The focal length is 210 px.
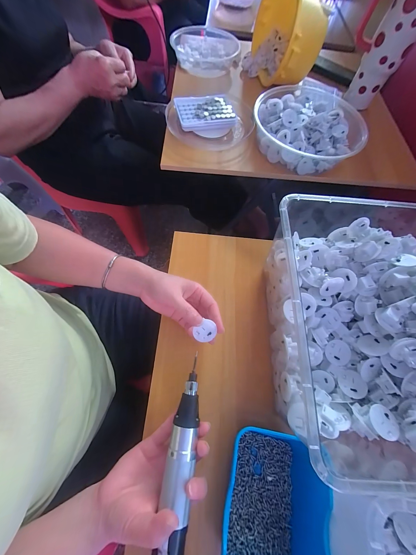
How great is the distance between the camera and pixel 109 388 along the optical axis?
0.349m

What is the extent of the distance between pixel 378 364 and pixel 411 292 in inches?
4.17

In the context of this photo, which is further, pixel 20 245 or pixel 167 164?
pixel 167 164

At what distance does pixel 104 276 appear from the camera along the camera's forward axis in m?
0.311

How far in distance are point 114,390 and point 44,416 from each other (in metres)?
0.183

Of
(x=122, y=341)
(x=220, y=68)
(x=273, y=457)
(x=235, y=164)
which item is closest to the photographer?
(x=273, y=457)

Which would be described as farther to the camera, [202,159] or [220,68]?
[220,68]

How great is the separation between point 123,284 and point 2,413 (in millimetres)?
181

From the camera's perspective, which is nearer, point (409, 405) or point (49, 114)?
point (409, 405)

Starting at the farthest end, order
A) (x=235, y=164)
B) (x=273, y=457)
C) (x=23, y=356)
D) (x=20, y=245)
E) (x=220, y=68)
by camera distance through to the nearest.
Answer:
(x=220, y=68) → (x=235, y=164) → (x=273, y=457) → (x=20, y=245) → (x=23, y=356)

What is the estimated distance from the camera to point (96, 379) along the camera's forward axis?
328 millimetres

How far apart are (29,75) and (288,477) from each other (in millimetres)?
908

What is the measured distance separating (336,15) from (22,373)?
2.840 m

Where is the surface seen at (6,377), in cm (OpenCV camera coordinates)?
(-15.6, 7.7, 16.3)

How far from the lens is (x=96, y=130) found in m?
0.603

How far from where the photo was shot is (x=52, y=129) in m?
0.510

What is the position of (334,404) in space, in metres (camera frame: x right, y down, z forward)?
(0.166, 0.166, 0.276)

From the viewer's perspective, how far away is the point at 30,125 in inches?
19.40

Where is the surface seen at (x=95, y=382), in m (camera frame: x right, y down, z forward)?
(-0.173, 0.162, 0.325)

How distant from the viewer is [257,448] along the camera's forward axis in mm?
284

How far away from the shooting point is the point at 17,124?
484mm

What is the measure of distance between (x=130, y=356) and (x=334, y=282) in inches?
15.45

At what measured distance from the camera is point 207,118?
481 millimetres
